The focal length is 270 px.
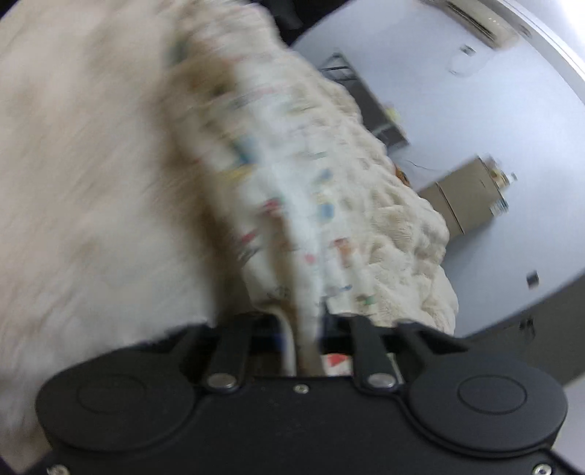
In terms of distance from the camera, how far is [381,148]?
1249 millimetres

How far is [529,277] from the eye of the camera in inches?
58.51

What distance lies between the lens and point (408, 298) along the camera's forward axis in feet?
1.485

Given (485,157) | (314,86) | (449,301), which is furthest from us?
(485,157)

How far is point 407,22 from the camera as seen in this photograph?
6.646 ft

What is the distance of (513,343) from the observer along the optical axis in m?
1.488

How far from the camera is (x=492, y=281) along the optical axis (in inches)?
65.33

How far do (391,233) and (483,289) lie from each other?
1.696 metres

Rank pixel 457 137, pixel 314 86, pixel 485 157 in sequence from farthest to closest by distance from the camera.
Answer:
1. pixel 457 137
2. pixel 485 157
3. pixel 314 86

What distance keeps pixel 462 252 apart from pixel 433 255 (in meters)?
1.386

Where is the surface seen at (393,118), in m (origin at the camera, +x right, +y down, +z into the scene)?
(0.789, -1.044, 2.086)

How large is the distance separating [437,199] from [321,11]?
1.884 metres

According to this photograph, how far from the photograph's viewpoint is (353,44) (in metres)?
2.313

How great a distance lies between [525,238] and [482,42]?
1.865 metres

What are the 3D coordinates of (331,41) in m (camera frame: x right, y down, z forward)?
(0.288, -1.984, 2.185)

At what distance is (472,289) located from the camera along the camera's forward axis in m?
1.743

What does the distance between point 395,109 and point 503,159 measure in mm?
1036

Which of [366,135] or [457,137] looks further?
[457,137]

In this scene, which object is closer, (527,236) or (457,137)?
(527,236)

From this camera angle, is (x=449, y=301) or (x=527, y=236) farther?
(x=527, y=236)

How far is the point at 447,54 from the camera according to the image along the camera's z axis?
183.0 cm

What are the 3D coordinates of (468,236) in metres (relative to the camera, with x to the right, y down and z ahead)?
(1.254, -0.025, 1.781)

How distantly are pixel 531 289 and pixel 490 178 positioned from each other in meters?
0.943
